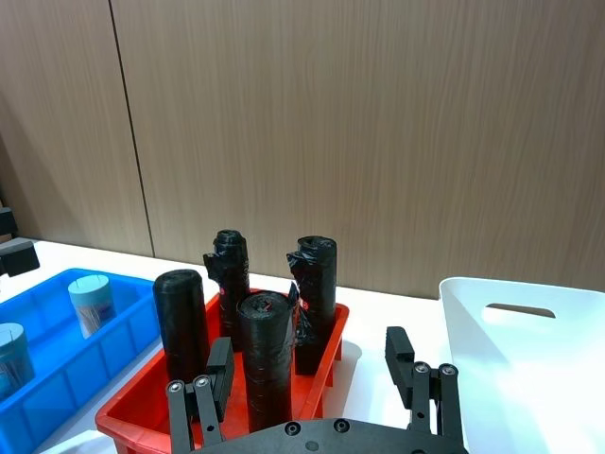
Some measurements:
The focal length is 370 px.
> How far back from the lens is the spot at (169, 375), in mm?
370 millimeters.
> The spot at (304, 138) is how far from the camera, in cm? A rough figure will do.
58 centimeters.
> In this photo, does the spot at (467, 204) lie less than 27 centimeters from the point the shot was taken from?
Nope.
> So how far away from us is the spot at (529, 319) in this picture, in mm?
432 millimeters.
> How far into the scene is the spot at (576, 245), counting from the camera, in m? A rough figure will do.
0.52 meters.
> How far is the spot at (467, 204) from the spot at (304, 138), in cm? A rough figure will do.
26 centimeters.
